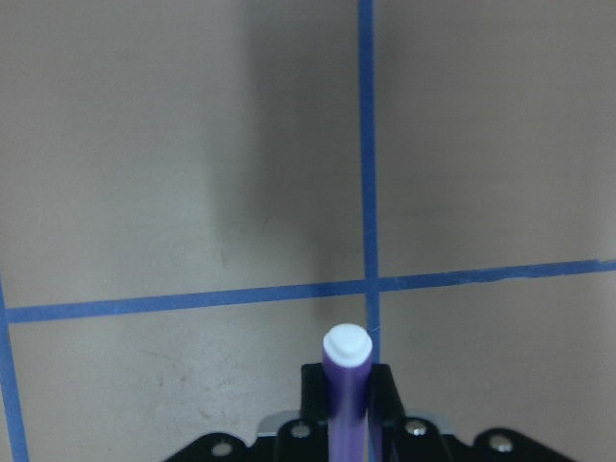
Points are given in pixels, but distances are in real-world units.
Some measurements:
Operator: how far between the point at (x=394, y=404) and the point at (x=340, y=81)
Robot: The distance is about 219 millimeters.
Operator: How far does the point at (x=394, y=404) lie from the point of view of this shot?
Robot: Depth: 127 millimeters.
Operator: Which is the closer of the two, the point at (x=375, y=392) or the point at (x=483, y=79)?
Robot: That would be the point at (x=375, y=392).
Operator: What's the z-distance of the point at (x=340, y=81) from the camera?
Robot: 289 millimeters.
